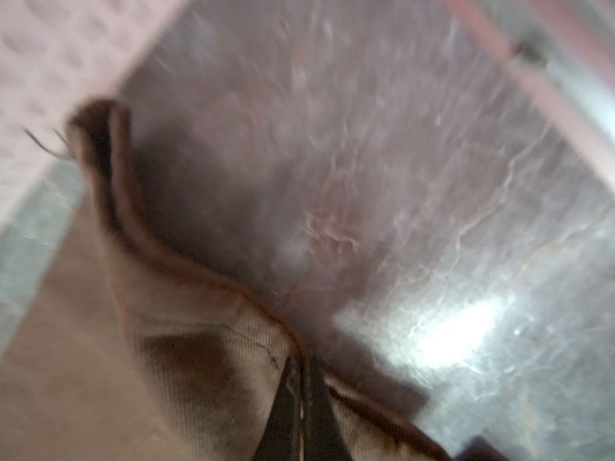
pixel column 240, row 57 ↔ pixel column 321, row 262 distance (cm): 8.1
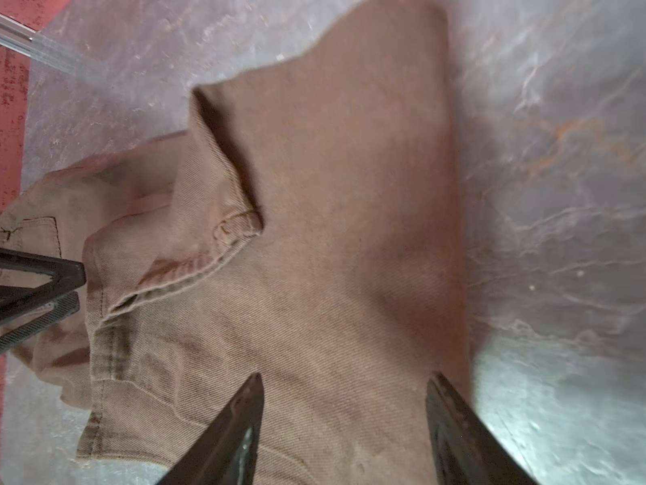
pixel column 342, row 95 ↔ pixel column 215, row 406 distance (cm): 19.4
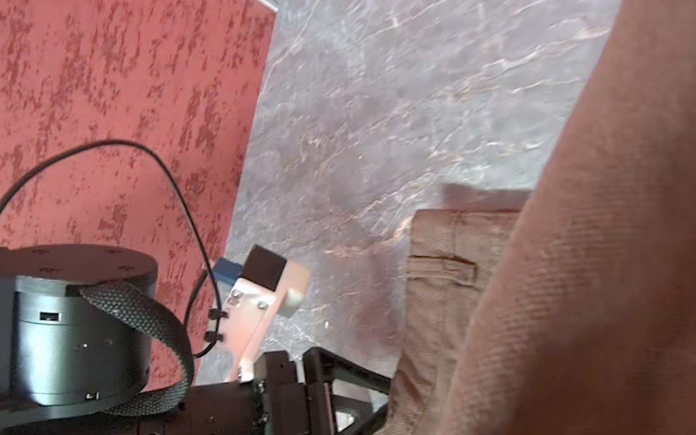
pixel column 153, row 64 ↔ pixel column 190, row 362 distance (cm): 47.6
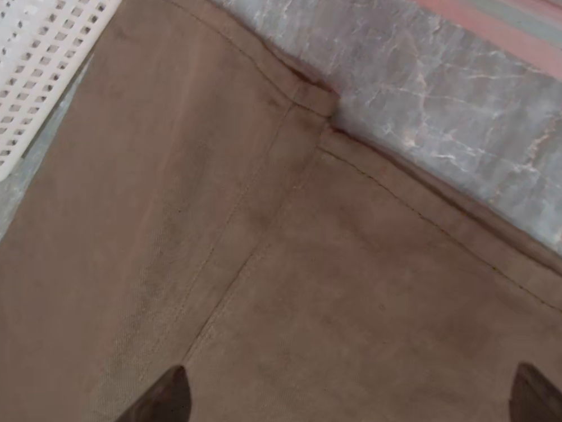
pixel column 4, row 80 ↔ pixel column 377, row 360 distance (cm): 30.3
